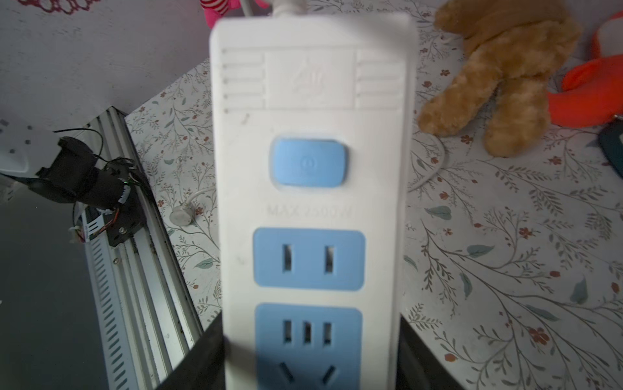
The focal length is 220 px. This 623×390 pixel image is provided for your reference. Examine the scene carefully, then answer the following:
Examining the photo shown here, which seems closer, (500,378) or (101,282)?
(500,378)

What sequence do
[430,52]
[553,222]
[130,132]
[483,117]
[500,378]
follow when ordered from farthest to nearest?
1. [130,132]
2. [430,52]
3. [483,117]
4. [553,222]
5. [500,378]

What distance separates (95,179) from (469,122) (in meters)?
0.639

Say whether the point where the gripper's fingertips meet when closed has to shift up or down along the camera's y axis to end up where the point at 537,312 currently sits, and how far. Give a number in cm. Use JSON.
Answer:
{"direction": "down", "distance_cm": 7.7}

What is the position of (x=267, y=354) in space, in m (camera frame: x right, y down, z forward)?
(-0.013, 0.049, 0.070)

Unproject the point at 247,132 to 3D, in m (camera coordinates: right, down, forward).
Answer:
(-0.017, -0.015, 0.062)

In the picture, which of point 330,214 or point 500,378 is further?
point 500,378

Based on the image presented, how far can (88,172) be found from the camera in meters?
0.357

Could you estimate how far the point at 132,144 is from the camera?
537 millimetres

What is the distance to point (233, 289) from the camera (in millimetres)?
68

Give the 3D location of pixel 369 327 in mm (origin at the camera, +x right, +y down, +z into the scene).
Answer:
(19, 39, 67)

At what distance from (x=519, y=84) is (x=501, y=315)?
27.8 centimetres

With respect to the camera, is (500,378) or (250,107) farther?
(500,378)

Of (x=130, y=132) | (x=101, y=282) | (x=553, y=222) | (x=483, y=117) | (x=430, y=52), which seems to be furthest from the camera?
(x=130, y=132)

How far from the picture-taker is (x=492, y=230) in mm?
286

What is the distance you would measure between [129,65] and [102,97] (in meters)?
0.112

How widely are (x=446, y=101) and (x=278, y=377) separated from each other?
37.9cm

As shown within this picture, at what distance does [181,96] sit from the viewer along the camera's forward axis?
0.558 m

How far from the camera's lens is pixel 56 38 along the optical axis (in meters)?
0.480

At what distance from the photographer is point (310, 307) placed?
2.64 inches

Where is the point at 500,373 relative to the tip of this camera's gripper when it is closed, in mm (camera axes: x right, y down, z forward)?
(203, 130, 136)

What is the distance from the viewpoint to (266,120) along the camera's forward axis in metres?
0.061

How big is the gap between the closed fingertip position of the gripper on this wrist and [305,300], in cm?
3.4

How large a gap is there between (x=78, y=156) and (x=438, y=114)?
1.847 ft

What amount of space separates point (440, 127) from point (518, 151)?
10.2 centimetres

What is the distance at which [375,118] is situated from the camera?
0.059m

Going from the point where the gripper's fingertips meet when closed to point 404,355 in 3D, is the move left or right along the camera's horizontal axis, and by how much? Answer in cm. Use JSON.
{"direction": "right", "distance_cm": 3.2}
